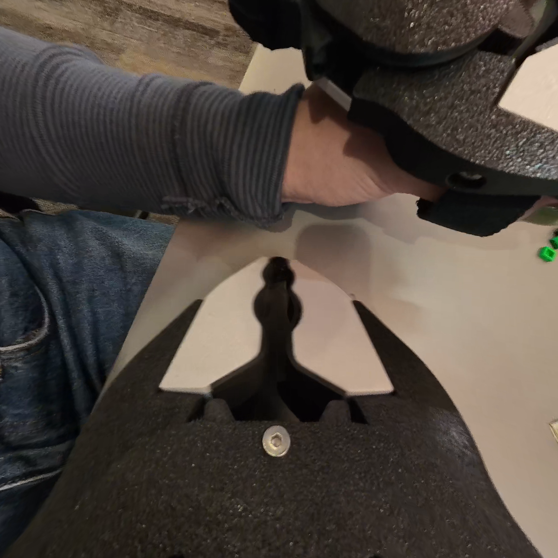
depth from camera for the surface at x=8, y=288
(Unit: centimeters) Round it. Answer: 18 centimeters
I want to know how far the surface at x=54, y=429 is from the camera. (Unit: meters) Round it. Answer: 0.17 meters
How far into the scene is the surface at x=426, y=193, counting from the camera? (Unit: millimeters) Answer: 86 millimeters
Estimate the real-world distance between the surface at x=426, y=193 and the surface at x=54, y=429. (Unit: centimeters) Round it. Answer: 27 centimeters
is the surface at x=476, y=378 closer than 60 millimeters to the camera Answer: no
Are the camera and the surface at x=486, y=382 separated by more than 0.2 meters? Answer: no
